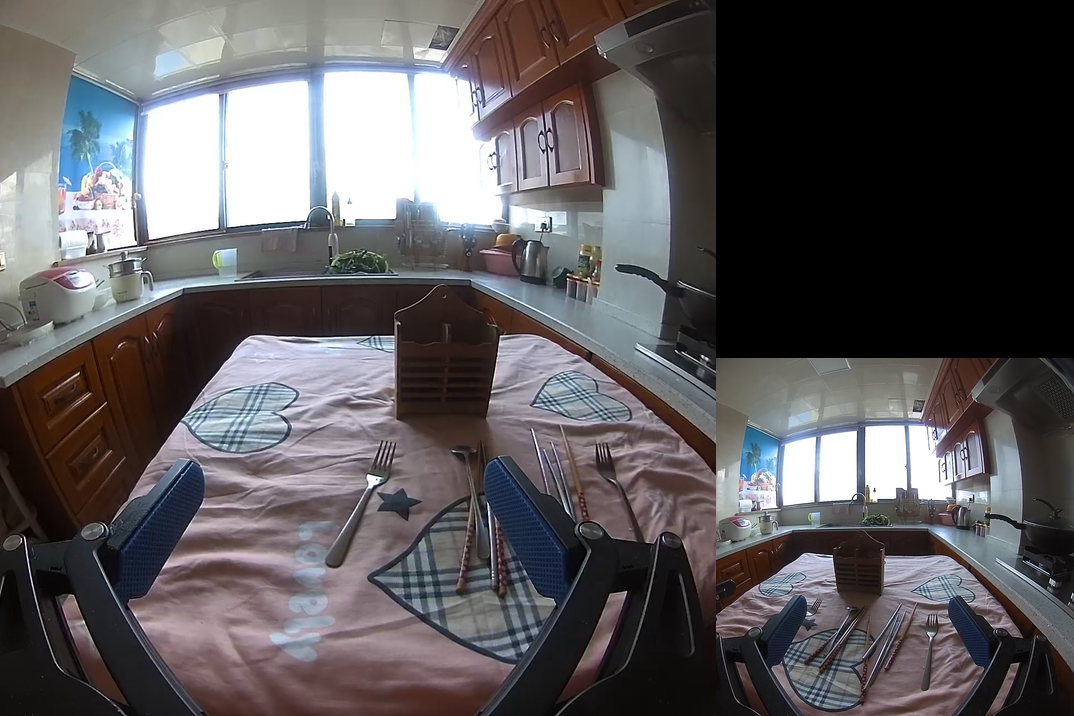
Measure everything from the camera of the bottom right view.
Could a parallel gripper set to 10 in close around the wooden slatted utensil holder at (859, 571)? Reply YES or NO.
YES.
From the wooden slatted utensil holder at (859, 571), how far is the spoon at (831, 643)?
Just about 9.2 in.
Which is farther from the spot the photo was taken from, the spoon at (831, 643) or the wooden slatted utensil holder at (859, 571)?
That would be the wooden slatted utensil holder.
